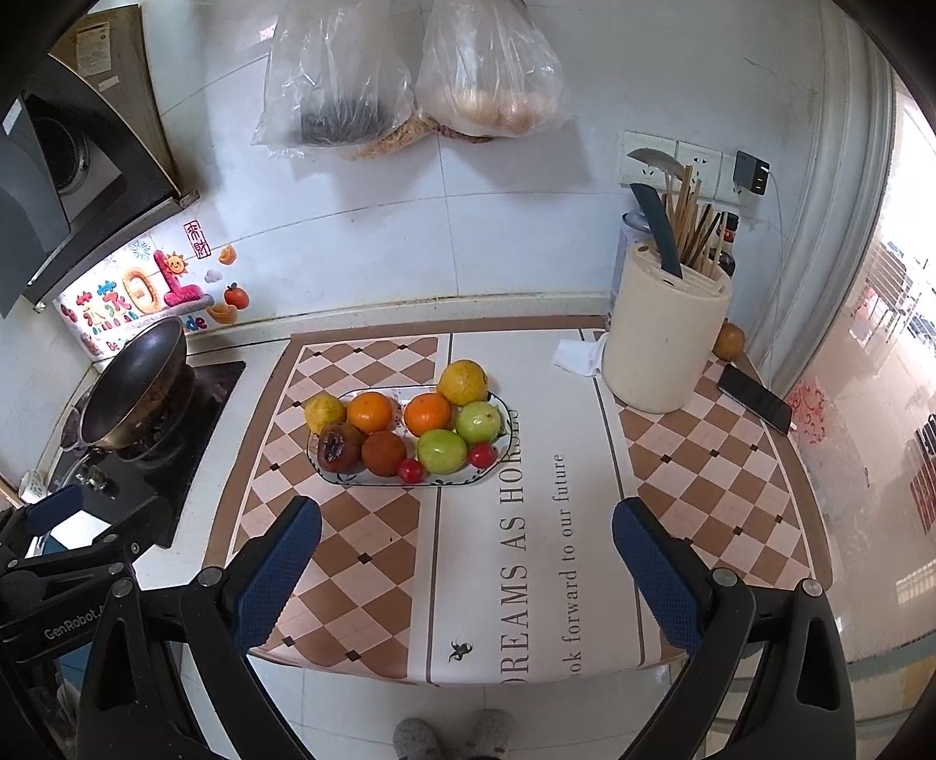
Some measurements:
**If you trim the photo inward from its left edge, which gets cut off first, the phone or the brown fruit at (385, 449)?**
the brown fruit

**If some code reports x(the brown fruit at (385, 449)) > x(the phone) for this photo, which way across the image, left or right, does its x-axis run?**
left

